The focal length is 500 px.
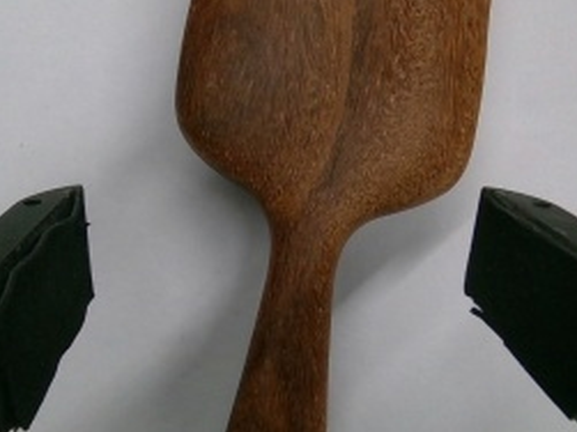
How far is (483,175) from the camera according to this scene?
6.74 inches

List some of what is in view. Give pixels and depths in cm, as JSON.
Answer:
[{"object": "brush handle", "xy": [279, 378], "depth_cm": 12.0}]

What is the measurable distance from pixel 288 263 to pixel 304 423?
0.04 meters

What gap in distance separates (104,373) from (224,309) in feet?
0.12

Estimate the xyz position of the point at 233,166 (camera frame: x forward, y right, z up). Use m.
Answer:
(0.127, -0.014, 0.013)

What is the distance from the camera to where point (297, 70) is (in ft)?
0.42

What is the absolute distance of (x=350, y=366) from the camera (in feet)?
0.49

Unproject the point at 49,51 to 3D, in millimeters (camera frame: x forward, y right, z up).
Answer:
(160, -80, 55)

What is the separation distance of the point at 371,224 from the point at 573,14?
0.12 meters

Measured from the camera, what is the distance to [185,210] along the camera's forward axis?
0.15m

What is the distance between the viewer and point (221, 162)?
0.13m

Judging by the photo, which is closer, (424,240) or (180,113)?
(180,113)

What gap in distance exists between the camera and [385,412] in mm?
147

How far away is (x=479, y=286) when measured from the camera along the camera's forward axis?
0.10 meters

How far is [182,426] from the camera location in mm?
137

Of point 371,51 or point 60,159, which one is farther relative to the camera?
point 60,159

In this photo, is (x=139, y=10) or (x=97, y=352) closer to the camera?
(x=97, y=352)

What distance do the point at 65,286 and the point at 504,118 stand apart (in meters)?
0.15
